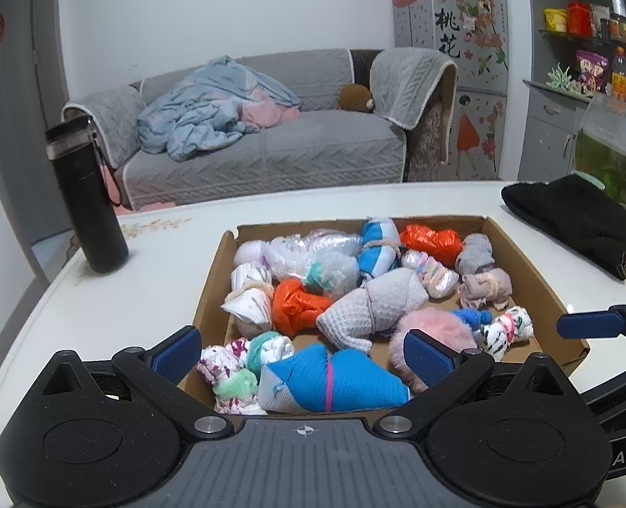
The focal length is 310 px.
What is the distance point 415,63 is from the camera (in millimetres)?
1035

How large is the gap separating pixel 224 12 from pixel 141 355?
187.9 cm

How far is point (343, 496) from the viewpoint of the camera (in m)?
0.039

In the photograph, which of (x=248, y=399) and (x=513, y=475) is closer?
(x=513, y=475)

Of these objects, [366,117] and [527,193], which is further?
[366,117]

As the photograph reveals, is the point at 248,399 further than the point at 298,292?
No

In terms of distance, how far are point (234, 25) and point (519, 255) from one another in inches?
70.09

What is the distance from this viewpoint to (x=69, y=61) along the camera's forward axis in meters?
1.208

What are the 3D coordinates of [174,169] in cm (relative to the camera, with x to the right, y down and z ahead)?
(-52.9, -32.7, 110.0)

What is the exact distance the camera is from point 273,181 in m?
1.191

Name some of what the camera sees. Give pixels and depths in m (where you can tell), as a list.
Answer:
- white round table (146, 277): 0.375 m
- pink band (330, 385)
- tall black flask (85, 202): 0.326 m
- grey sofa (306, 151): 1.158 m
- black knitted cloth (575, 223)
- shallow brown cardboard tray (512, 244): 0.302 m

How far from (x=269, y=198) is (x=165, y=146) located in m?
0.899

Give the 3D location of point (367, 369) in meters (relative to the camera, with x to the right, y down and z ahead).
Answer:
(0.037, 0.077, 0.200)

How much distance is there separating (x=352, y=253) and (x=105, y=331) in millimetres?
296

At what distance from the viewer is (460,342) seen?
0.205 metres

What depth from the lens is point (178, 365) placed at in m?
0.108

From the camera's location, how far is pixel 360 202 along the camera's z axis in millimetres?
510

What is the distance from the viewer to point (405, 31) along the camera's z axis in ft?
4.502
